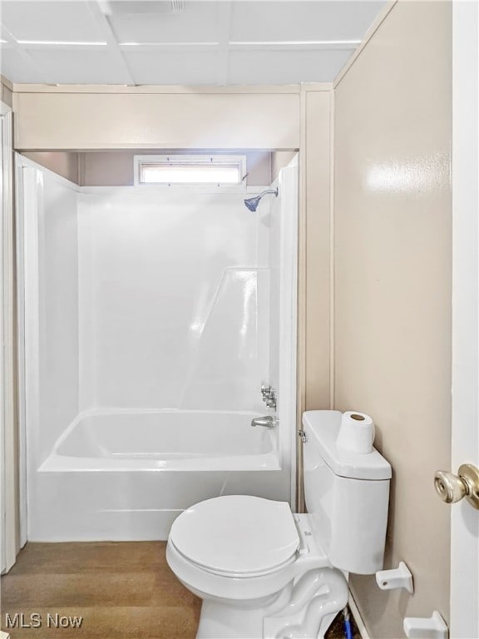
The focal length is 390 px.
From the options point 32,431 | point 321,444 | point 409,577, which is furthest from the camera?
point 32,431

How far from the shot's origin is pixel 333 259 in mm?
1812

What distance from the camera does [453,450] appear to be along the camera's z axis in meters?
0.70

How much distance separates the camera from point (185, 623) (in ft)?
4.96

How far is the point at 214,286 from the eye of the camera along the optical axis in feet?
9.02

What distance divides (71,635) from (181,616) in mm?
409

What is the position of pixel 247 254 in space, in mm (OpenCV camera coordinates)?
(56, -460, 2744)

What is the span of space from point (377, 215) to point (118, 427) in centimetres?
218

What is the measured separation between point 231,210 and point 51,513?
209 centimetres

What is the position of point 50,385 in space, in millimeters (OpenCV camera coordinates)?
(-1037, 362, 2133)

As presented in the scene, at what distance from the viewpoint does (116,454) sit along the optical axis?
2.61m

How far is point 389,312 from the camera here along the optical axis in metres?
1.22

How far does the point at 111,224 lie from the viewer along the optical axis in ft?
8.87

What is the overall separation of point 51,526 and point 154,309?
140 centimetres

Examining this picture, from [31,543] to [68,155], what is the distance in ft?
7.46

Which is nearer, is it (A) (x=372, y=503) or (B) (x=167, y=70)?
(A) (x=372, y=503)

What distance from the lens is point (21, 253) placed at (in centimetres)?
187

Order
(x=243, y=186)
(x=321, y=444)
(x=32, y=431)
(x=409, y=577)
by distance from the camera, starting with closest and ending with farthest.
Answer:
(x=409, y=577)
(x=321, y=444)
(x=32, y=431)
(x=243, y=186)

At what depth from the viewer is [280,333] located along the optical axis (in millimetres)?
1903

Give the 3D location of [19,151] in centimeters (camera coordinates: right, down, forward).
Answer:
(-103, -79, 183)

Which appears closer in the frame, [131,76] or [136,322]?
[131,76]

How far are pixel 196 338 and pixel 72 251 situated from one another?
1.00 m

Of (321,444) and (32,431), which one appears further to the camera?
(32,431)
